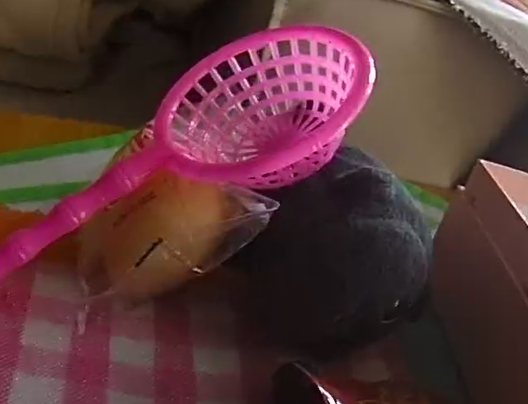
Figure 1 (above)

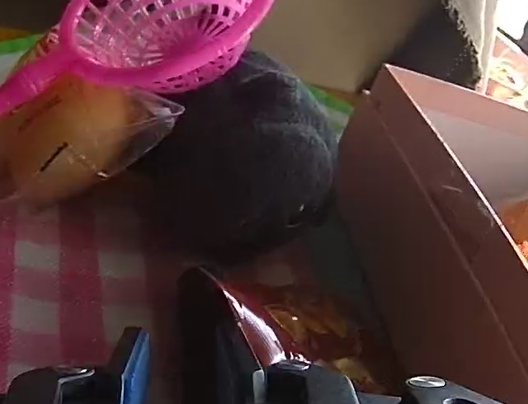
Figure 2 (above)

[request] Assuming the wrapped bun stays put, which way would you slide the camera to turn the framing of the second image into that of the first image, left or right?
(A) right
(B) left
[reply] B
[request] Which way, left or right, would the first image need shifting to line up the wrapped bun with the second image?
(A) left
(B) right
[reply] A
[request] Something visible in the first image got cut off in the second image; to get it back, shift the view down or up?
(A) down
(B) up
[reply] B
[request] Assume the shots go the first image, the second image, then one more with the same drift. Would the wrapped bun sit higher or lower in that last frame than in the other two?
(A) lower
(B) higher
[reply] B
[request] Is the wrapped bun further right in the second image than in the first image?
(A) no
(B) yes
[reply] A
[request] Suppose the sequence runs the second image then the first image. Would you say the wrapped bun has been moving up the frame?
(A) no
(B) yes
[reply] A
